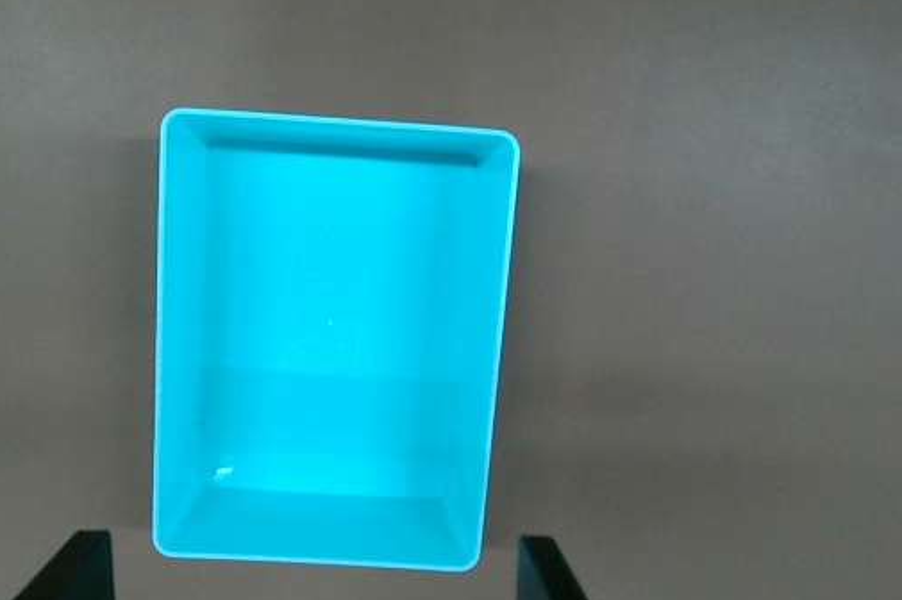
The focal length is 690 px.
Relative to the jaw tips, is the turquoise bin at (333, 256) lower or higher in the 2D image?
The turquoise bin at (333, 256) is higher in the 2D image.
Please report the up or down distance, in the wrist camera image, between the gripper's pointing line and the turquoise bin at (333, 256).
In the wrist view, the vertical jog that puts the tool tip in line with the turquoise bin at (333, 256) is 48 mm up.
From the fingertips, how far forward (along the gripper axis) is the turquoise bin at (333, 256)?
Counting only the direction the gripper points, the turquoise bin at (333, 256) is ahead of the jaw tips by 398 mm.
